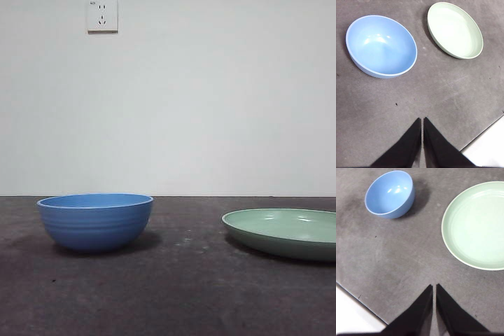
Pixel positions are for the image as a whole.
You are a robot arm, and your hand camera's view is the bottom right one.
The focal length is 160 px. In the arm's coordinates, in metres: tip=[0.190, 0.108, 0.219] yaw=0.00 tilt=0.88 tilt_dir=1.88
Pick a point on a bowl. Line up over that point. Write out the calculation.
Bowl: pixel (390, 193)
Spot straight below the gripper: (470, 312)
Gap right in the picture ≈ -0.190 m
Gap up in the picture ≈ 0.314 m
Picture right, in the arm's axes = (cos(yaw), sin(yaw)) = (cos(0.00), sin(0.00)) = (1.000, 0.000)
Picture up, in the arm's axes = (-sin(yaw), cos(yaw)) = (0.000, 1.000)
Move = gap right × picture right + gap up × picture up = -0.190 × (1.000, 0.000) + 0.314 × (0.000, 1.000) = (-0.190, 0.314) m
Target = tip + move = (0.190, 0.108) + (-0.190, 0.314) = (0.000, 0.422) m
Length of the move = √((-0.190)² + 0.314²) = 0.367 m
Already lined up (within 0.02 m)? 0.367 ≥ 0.02, so no
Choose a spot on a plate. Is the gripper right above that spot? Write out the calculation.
Plate: pixel (492, 224)
Spot straight below the gripper: (470, 312)
Gap right in the picture ≈ 0.064 m
Gap up in the picture ≈ 0.171 m
Picture right, in the arm's axes = (cos(yaw), sin(yaw)) = (cos(0.00), sin(0.00)) = (1.000, 0.000)
Picture up, in the arm's axes = (-sin(yaw), cos(yaw)) = (0.000, 1.000)
Move = gap right × picture right + gap up × picture up = 0.064 × (1.000, 0.000) + 0.171 × (0.000, 1.000) = (0.064, 0.171) m
Target = tip + move = (0.190, 0.108) + (0.064, 0.171) = (0.254, 0.279) m
Length of the move = √(0.064² + 0.171²) = 0.183 m
Lined up (within 0.02 m)? 0.183 ≥ 0.02, so no
